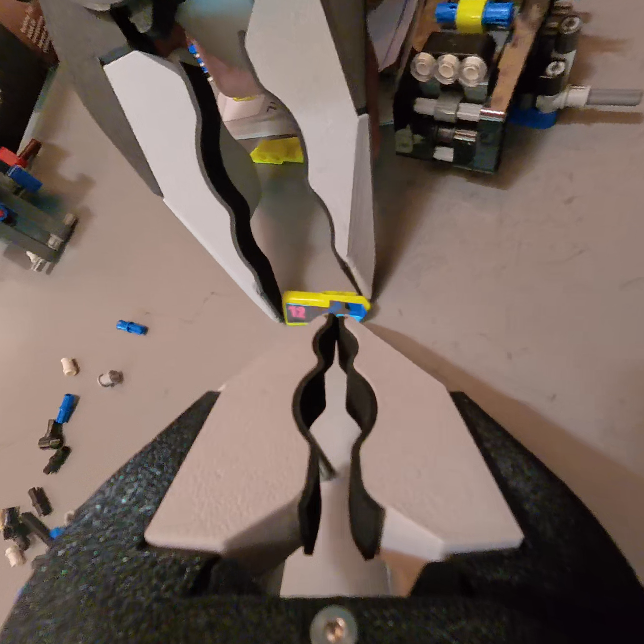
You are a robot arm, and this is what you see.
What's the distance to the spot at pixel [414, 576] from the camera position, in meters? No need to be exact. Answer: That's 0.07 meters.
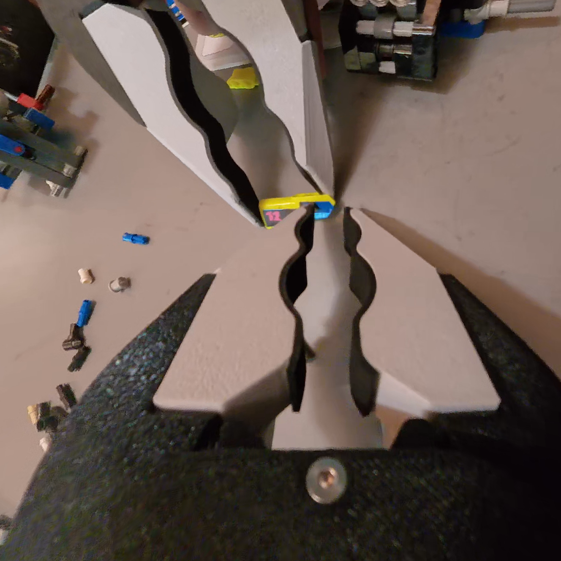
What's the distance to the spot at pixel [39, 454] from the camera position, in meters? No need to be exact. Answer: That's 0.24 meters.
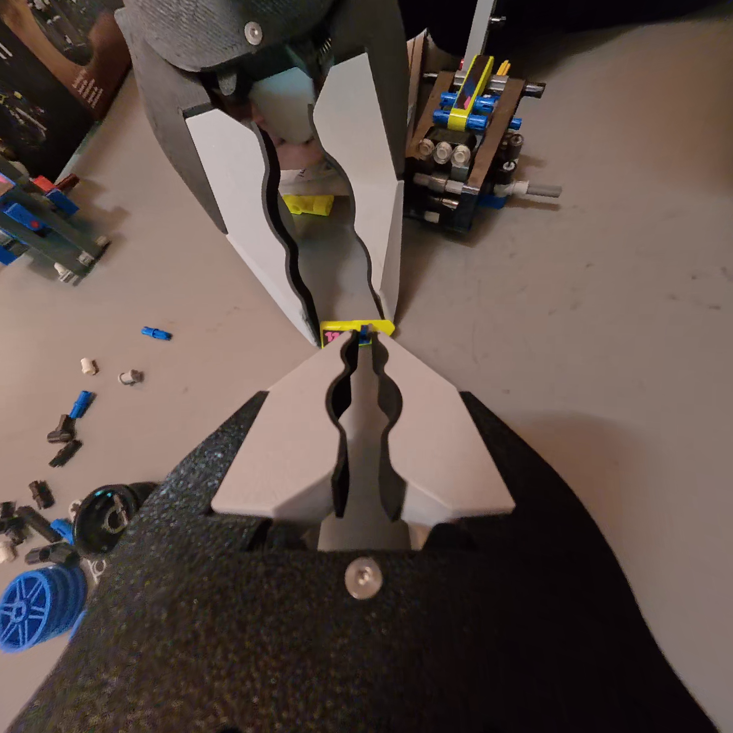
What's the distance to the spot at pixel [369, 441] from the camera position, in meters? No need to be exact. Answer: That's 0.15 meters.
